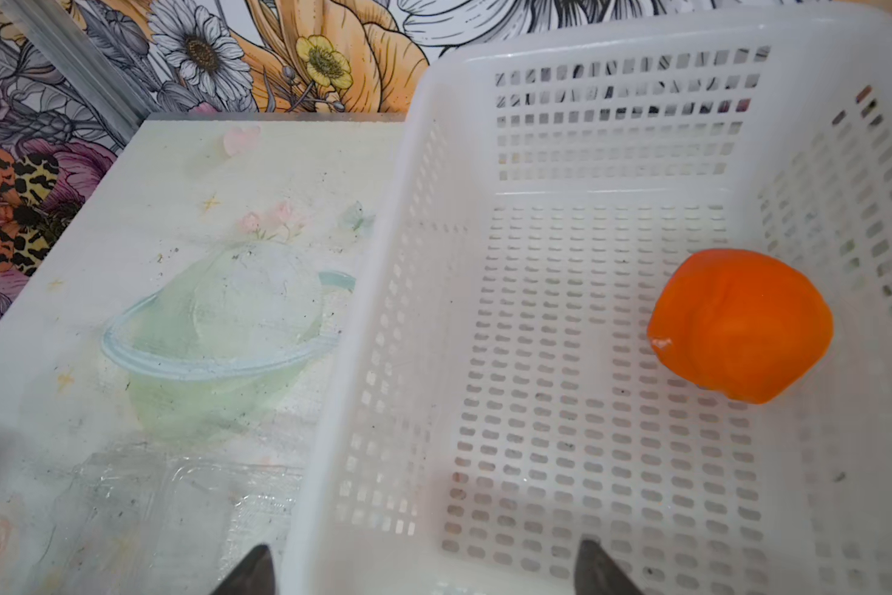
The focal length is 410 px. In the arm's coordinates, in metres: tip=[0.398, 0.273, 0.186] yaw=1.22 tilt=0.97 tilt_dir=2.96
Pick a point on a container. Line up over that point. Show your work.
Container: pixel (810, 522)
Where the gripper would land: (491, 558)
Gap right in the image ≈ 0.168 m
Gap up in the image ≈ 0.017 m
Image right, in the arm's axes = (cos(yaw), sin(yaw)) = (cos(1.22), sin(1.22)) = (0.344, 0.939)
Image up, in the arm's axes = (-sin(yaw), cos(yaw)) = (-0.939, 0.344)
Move = gap right × image right + gap up × image up = 0.168 × (0.344, 0.939) + 0.017 × (-0.939, 0.344) = (0.042, 0.164) m
Target = tip + move = (0.398, 0.273) + (0.042, 0.164) = (0.440, 0.437) m
Length of the move = √(0.042² + 0.164²) = 0.169 m
Lined up before the move (within 0.02 m)? 0.169 ≥ 0.02, so no
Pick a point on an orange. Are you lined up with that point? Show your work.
Orange: pixel (741, 322)
Where the gripper would land: (491, 558)
Gap right in the image ≈ 0.138 m
Gap up in the image ≈ 0.098 m
Image right, in the arm's axes = (cos(yaw), sin(yaw)) = (cos(1.22), sin(1.22)) = (0.344, 0.939)
Image up, in the arm's axes = (-sin(yaw), cos(yaw)) = (-0.939, 0.344)
Move = gap right × image right + gap up × image up = 0.138 × (0.344, 0.939) + 0.098 × (-0.939, 0.344) = (-0.045, 0.163) m
Target = tip + move = (0.398, 0.273) + (-0.045, 0.163) = (0.353, 0.436) m
Length of the move = √((-0.045)² + 0.163²) = 0.169 m
Lined up (within 0.02 m)? 0.169 ≥ 0.02, so no
